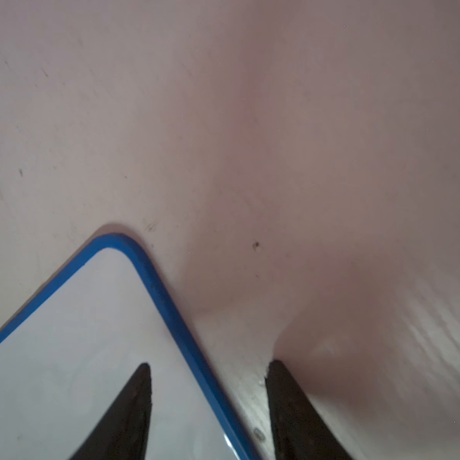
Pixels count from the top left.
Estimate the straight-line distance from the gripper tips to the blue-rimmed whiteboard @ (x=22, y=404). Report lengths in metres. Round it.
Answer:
0.18
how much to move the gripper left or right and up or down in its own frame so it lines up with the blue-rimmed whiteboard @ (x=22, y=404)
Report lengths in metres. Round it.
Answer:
0.14 left; 0.10 down
